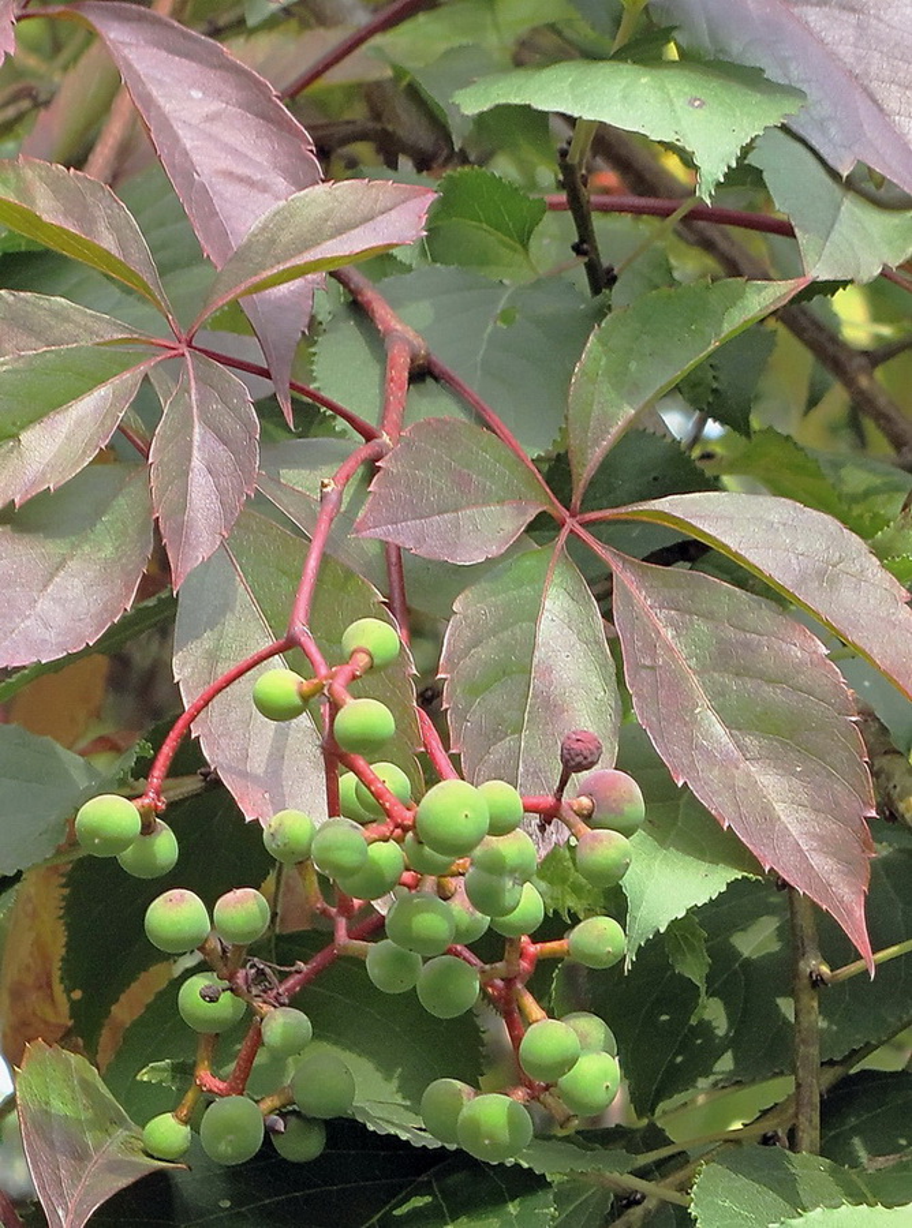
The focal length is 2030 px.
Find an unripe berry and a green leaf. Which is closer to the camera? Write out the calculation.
Unripe berry: pixel (452, 817), depth ≈ 19.2 cm
Green leaf: pixel (653, 104), depth ≈ 25.7 cm
Comparison: 19.2 < 25.7
Answer: unripe berry
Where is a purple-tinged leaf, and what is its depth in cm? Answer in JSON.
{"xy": [752, 726], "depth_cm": 22.7}
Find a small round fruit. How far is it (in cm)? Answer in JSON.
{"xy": [493, 1127], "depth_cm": 20.4}
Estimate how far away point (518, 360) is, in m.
0.286
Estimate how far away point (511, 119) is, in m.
0.335
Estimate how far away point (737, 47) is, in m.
0.277
